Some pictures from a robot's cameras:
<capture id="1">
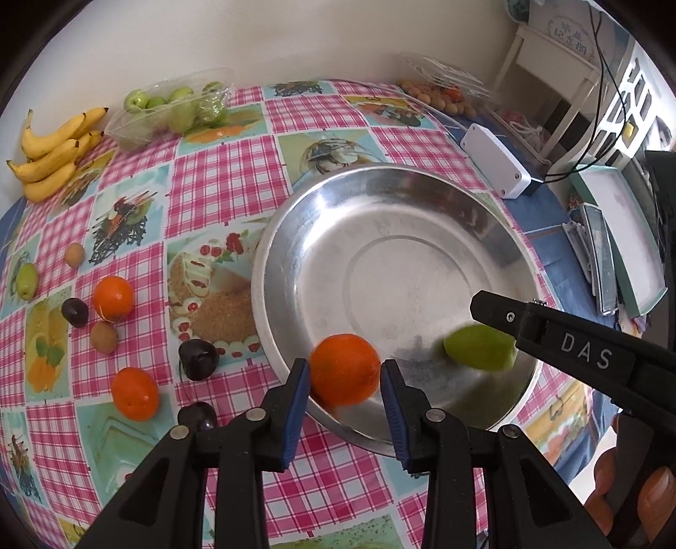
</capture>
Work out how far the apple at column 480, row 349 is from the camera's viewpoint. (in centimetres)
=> ~14.9 centimetres
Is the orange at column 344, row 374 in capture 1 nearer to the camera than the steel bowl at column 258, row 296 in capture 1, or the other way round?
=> The orange
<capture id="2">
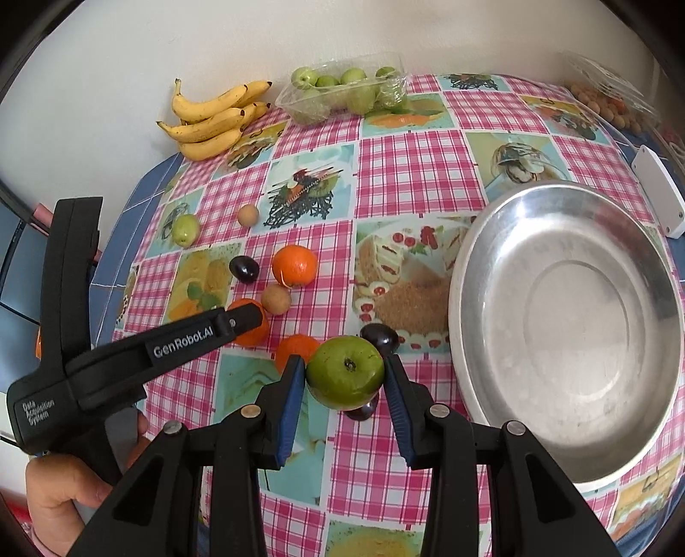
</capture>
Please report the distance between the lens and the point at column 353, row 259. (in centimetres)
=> ~21.6 centimetres
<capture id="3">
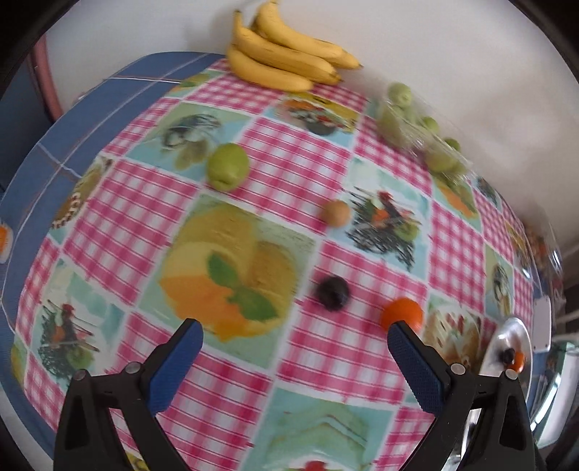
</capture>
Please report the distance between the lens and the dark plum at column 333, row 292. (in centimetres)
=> ~15.3 centimetres
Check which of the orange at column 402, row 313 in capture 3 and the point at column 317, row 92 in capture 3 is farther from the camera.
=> The point at column 317, row 92 in capture 3
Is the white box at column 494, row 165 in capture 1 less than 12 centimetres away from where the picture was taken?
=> No
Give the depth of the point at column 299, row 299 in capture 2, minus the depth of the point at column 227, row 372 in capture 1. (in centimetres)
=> 6.4 centimetres
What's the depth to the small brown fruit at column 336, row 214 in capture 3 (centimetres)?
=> ~18.1 centimetres
